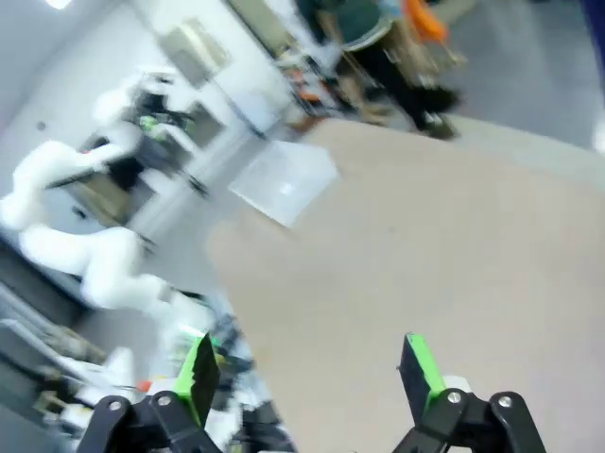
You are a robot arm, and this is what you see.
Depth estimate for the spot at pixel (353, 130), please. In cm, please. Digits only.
94

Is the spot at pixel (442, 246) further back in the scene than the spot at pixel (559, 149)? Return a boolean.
false

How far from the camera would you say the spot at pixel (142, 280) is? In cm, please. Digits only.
84

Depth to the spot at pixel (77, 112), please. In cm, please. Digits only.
294

